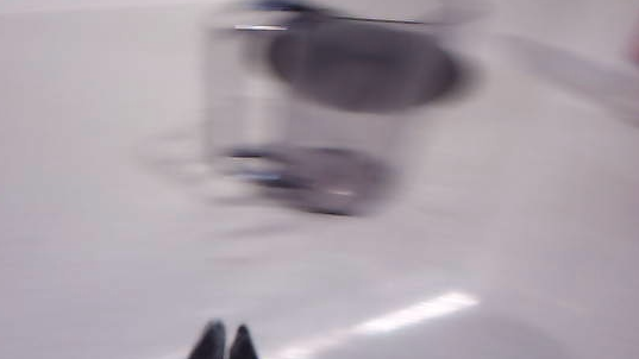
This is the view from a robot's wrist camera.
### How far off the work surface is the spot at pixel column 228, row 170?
about 0.0cm

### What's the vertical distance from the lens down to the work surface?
about 17.2cm

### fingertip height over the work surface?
about 8.9cm

